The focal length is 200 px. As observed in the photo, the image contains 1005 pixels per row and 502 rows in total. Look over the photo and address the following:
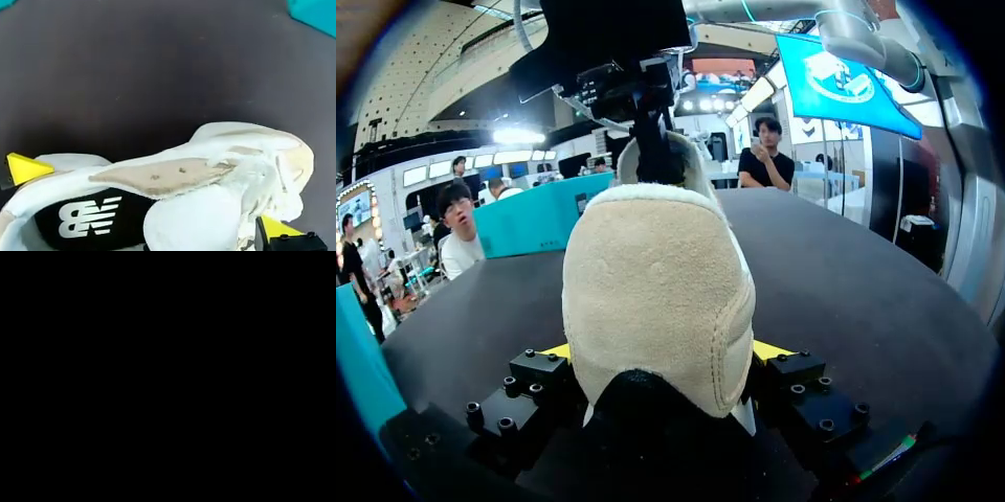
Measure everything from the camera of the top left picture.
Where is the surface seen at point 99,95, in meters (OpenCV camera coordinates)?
(-0.069, -0.030, 0.189)

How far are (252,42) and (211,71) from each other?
7.5cm

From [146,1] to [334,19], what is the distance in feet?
0.945

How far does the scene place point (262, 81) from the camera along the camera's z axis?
224mm

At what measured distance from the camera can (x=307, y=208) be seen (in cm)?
22.6

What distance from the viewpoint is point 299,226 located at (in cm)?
22.0

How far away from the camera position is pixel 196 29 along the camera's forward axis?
0.212 m

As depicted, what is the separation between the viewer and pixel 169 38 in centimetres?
20.6

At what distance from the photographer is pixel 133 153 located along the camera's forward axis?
192 millimetres

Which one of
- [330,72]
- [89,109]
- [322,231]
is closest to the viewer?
[89,109]

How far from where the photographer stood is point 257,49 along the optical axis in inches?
8.92

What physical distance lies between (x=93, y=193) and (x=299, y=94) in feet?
0.904

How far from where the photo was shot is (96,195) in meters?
0.141

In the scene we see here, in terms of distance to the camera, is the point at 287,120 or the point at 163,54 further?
the point at 287,120

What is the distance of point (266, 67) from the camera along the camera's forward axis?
0.227 meters

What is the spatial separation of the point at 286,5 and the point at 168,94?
24.9 cm

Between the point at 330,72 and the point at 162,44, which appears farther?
the point at 330,72

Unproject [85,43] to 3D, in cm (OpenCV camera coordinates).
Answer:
(-9.3, -8.4, 18.9)

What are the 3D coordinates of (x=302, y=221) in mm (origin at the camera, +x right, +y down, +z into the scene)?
(187, 144, 222)

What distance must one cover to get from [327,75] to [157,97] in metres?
0.282

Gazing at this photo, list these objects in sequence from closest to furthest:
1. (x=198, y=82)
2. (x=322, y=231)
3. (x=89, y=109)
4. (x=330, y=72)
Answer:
(x=89, y=109) < (x=198, y=82) < (x=322, y=231) < (x=330, y=72)

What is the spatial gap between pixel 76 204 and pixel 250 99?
0.680 ft

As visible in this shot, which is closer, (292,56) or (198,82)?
(198,82)
